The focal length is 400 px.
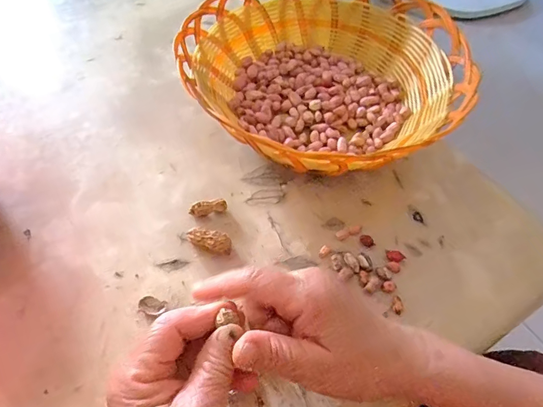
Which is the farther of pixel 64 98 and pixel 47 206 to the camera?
pixel 64 98

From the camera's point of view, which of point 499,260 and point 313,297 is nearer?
point 313,297

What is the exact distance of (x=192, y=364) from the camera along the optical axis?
21.2 centimetres

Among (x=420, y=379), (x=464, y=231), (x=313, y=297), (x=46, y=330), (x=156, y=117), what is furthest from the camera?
(x=156, y=117)

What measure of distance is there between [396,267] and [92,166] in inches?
11.77

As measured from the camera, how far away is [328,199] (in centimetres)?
38.0

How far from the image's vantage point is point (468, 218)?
384mm

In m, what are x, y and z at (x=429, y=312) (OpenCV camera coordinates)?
(0.127, 0.088, 0.333)

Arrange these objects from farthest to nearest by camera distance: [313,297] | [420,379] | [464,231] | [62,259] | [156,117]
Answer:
[156,117] > [464,231] > [62,259] > [420,379] > [313,297]

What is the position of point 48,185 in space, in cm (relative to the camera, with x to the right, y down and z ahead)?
(-21.5, -1.7, 36.9)

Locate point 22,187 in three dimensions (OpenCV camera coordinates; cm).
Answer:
(-23.8, -1.5, 36.4)

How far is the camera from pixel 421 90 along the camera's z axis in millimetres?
399

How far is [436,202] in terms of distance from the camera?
39.2cm

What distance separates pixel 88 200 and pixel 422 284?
30.8 centimetres

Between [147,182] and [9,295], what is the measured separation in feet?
0.492

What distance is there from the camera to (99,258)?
336 millimetres

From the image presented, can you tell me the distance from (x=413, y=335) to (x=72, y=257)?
27.7 cm

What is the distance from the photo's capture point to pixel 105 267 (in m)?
0.331

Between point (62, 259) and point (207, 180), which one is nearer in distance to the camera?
point (62, 259)

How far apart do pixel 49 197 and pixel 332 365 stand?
0.966 feet

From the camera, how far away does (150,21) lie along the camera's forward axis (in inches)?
19.69

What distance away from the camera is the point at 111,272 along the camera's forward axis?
1.080ft

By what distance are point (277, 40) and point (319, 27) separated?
0.051 meters
